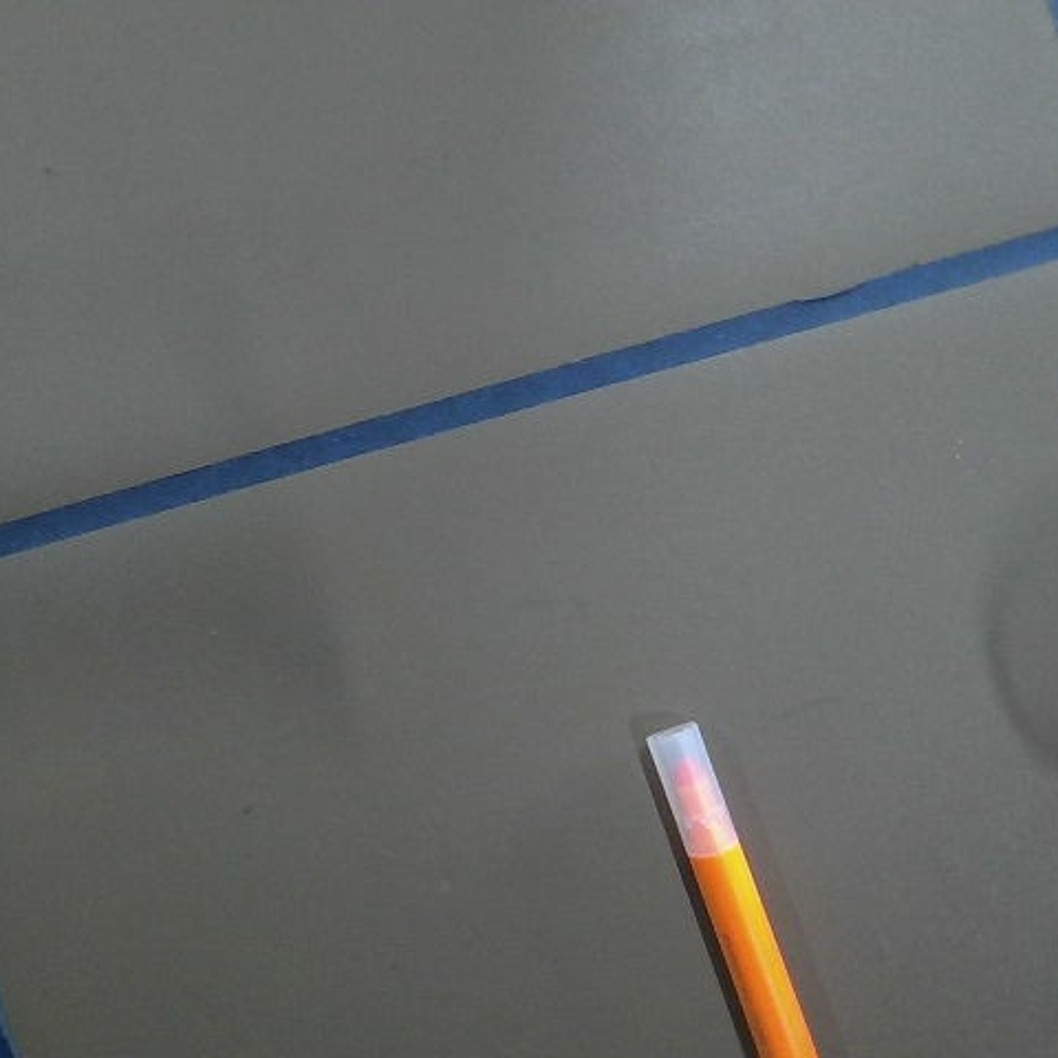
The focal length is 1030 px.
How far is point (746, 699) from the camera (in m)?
0.31
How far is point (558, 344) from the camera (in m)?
0.32
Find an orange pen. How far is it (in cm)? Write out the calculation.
Pixel: (779, 1026)
Edges: (705, 905), (755, 888)
Span in pixels = √((755 - 705)² + (905 - 888)²) = 53 px
Real span ≈ 1.6 cm
Depth = focal length × real span / span in pixels = 1030 × 1.6 / 53 = 31.1 cm
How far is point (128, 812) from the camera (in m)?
0.31
